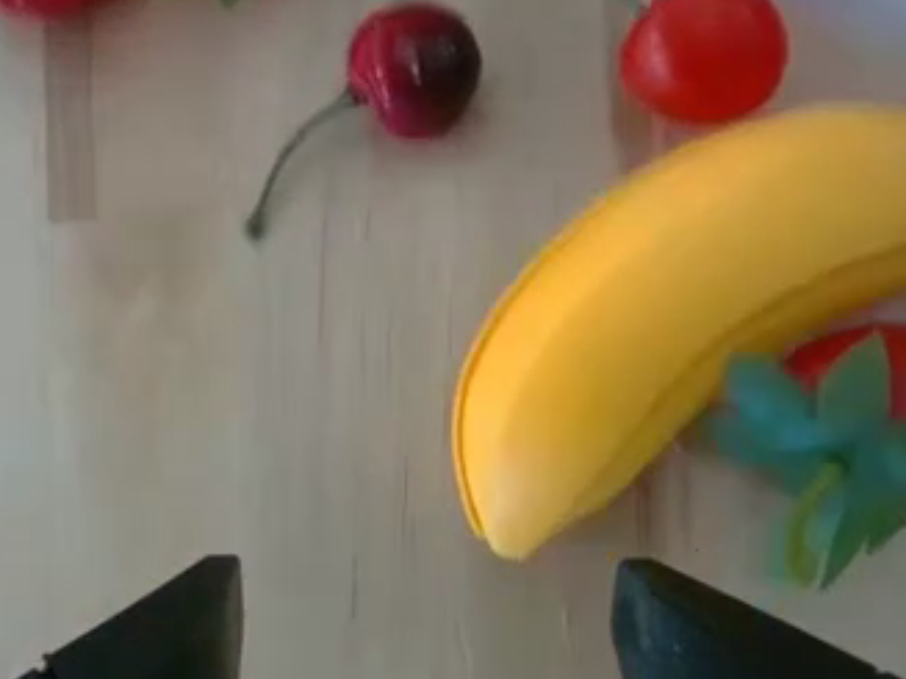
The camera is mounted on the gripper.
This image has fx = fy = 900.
Trimming the image upward from its lower edge, which of the yellow banana or the red cherry tomato at [707, 42] is the last to be trimmed off?
Answer:
the red cherry tomato
Which object has less sideways clearance from the picture's left border, the small strawberry at [860, 425] or the red cherry tomato at [707, 42]?
Answer:
the red cherry tomato
Rotate the picture so its right edge becomes the top. Is the small strawberry at [860, 425] now below or above the red cherry tomato at [707, 42]?
Answer:
above
If the image is revealed gradually from the bottom up, which of the red cherry tomato at [707, 42] or the small strawberry at [860, 425] appears last?
Answer:
the red cherry tomato
Which side edge of the image is the yellow banana close to, left or right?
Answer:
right
Turning the photo upside down by flipping it top to bottom, on which side would the yellow banana appear, right or left?
Answer:
right
